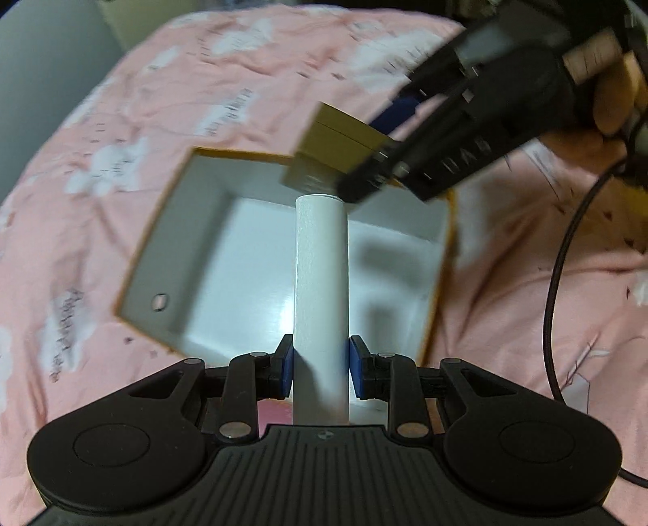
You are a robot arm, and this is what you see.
The white slab-shaped box located at [322, 283] or the gold box located at [324, 142]: which one is nearer the camera?
Answer:
The white slab-shaped box
Order the open orange box located at [162, 227] and pixel [398, 515] by distance to the camera: which is closest?
Answer:
Pixel [398, 515]
is pixel [262, 198] more distant from the lens than pixel [404, 146]
Reply YES or NO.
Answer:
YES
Is it pixel [134, 263] or pixel [363, 176] that's closer to the camera?
Answer:
Pixel [363, 176]
Pixel [314, 250] — depth? A rough figure will do.
Answer:
144 millimetres
Find the distance between pixel [158, 255] and the camera. A rough figure will do.
Answer:
315 millimetres
Let me check the distance from the white slab-shaped box located at [322, 283] to the gold box located at [324, 142]. A rough figure will do.
Answer:
86 millimetres
